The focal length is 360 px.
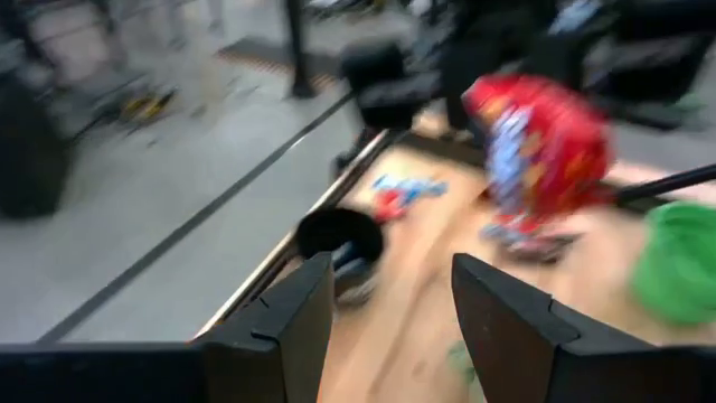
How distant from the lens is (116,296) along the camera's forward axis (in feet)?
5.240

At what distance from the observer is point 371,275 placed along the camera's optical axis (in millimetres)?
525

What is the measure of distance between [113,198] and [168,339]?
42.86 inches

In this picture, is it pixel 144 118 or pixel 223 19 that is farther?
pixel 223 19

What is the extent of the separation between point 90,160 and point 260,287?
241.8 centimetres

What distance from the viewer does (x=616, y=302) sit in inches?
22.81

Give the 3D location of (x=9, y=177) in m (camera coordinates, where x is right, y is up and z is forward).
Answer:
(-1.734, 0.137, 1.770)

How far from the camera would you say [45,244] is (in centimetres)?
183.5

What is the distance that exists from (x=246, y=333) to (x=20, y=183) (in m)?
2.437

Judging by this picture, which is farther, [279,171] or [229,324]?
[279,171]

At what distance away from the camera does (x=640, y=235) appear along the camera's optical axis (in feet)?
2.232

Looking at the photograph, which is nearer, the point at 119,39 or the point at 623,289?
the point at 623,289

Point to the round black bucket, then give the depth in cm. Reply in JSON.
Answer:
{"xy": [339, 235], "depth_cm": 63.1}

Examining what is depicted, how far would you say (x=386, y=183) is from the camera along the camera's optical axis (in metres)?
0.782

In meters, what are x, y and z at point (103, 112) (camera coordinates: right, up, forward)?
(-1.997, 0.718, 2.780)

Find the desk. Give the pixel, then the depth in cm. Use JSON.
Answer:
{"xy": [418, 325], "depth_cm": 56.0}

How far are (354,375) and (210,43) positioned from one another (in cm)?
412.3

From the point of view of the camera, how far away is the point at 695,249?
0.575 meters

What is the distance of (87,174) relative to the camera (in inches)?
88.87
